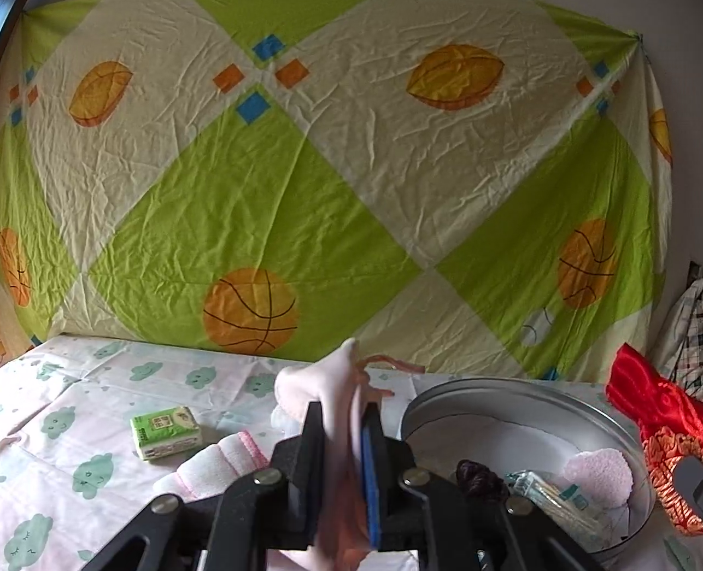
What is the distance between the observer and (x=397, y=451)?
0.279ft

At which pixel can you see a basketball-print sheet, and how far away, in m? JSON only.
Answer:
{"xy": [297, 174], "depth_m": 0.425}

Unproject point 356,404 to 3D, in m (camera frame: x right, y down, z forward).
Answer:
(0.002, 0.039, 0.106)

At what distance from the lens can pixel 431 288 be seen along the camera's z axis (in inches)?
19.08

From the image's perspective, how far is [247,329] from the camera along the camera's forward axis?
483mm

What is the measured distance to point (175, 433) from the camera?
270 millimetres

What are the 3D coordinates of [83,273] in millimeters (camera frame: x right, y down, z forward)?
(-460, -38, 443)

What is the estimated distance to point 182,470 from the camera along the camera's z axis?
21.9 centimetres

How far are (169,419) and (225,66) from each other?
1.531 feet

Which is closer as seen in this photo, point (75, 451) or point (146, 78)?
point (75, 451)

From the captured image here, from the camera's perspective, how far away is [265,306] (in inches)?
18.51

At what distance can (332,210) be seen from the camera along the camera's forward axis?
43.6 cm

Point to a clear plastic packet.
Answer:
[554,501]

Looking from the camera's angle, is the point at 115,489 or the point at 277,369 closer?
the point at 115,489

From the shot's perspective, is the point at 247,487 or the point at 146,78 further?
the point at 146,78

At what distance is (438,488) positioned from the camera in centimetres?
6.6

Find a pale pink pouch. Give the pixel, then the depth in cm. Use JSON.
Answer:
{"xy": [338, 392], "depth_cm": 10.8}

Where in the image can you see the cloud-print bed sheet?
(51, 474)

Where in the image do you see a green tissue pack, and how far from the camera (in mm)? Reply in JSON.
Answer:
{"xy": [165, 433], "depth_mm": 265}

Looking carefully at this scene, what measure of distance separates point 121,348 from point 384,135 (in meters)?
0.545

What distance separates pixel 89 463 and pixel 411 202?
49.6 cm

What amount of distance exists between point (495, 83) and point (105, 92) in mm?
612

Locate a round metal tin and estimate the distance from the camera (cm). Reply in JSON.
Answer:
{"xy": [510, 398], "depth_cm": 36.9}
